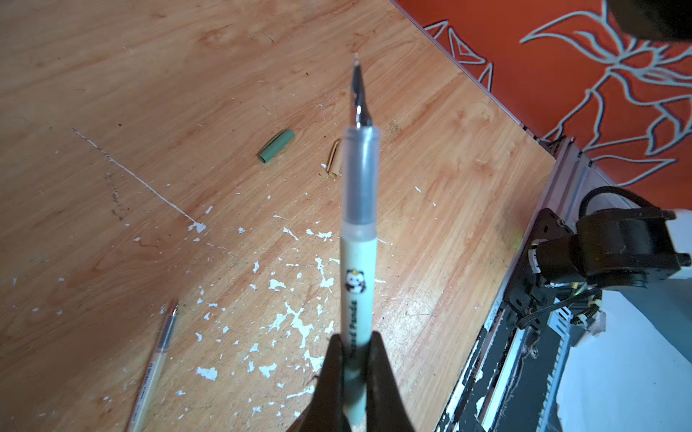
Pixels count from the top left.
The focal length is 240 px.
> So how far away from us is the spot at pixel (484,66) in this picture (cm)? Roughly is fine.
Roughly 56 cm.
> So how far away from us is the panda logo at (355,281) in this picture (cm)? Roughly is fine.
Roughly 8 cm.
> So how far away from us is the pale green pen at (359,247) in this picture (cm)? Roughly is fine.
Roughly 7 cm.
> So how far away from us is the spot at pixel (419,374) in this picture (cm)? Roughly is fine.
Roughly 29 cm.
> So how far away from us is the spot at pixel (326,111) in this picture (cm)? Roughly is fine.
Roughly 38 cm.
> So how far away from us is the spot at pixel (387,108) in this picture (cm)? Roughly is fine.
Roughly 42 cm.
